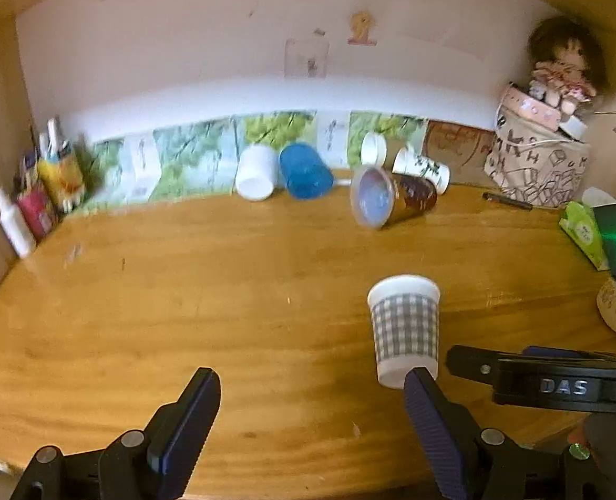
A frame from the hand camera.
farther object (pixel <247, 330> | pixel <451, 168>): Pixel <451, 168>
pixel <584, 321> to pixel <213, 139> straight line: 678 mm
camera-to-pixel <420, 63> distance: 495 mm
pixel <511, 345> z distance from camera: 300 mm
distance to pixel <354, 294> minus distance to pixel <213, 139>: -203 mm
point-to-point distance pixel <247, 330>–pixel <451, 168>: 538 mm
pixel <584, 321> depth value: 322 mm
